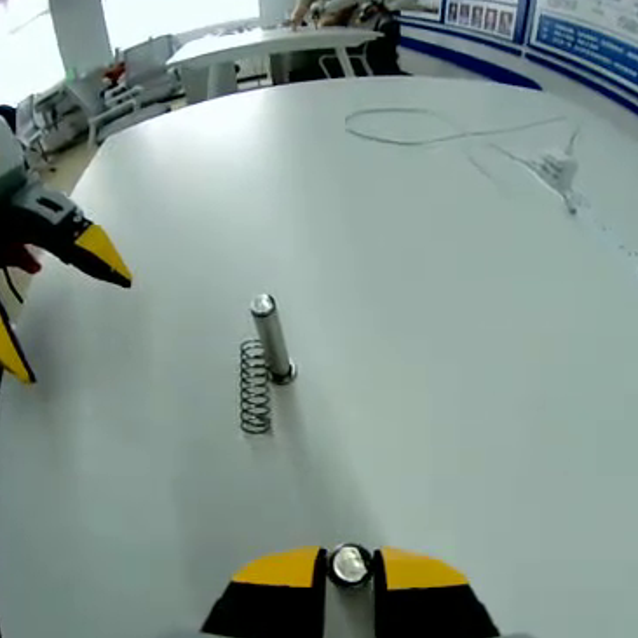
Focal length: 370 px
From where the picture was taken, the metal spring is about 192 millimetres away.
